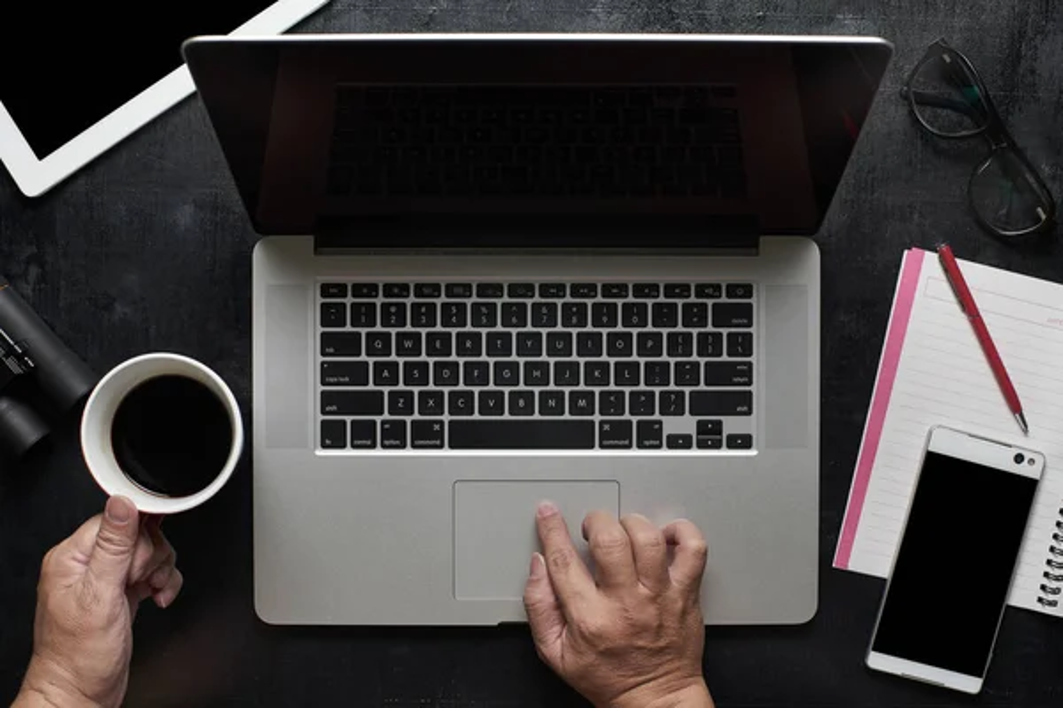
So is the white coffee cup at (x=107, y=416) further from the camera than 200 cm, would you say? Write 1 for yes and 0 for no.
0
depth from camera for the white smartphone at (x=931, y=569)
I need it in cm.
90.8 cm
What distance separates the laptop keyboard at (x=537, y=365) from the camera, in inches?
34.7 in
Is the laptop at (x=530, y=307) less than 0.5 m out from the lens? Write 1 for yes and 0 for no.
0
